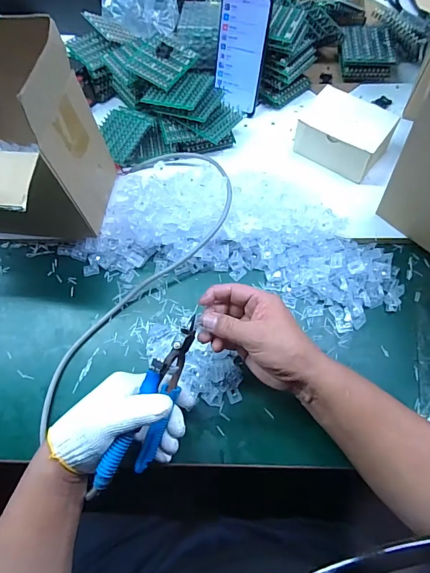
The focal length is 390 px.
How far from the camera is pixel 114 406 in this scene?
1.271ft

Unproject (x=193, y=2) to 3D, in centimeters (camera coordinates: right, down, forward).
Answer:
(-3.4, -45.8, 63.2)

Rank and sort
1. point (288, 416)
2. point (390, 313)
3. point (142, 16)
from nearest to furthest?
1. point (288, 416)
2. point (390, 313)
3. point (142, 16)

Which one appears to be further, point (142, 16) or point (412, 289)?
point (142, 16)

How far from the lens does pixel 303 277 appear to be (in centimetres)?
52.7

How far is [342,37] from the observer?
64.9cm

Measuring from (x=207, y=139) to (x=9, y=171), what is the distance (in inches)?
11.90

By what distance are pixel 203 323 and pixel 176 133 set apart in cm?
32.9

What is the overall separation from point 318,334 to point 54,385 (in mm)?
344

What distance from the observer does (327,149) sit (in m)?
0.572

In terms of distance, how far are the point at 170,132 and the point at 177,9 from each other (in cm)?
21.6

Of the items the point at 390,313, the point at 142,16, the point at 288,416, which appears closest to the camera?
the point at 288,416

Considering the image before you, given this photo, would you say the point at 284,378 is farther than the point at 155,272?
No

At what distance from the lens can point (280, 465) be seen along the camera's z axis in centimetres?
44.7

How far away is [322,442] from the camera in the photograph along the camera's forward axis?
441mm

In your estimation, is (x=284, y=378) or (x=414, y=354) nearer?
(x=284, y=378)

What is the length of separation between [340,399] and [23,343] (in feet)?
1.313

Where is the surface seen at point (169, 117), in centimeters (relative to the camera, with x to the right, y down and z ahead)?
(-7.1, -26.3, 60.7)

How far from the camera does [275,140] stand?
2.060 ft

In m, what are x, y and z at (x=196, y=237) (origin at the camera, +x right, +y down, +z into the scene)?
(-0.026, -0.068, 0.539)

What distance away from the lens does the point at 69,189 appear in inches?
18.54

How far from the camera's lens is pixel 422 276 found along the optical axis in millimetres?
529

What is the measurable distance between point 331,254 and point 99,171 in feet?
1.111
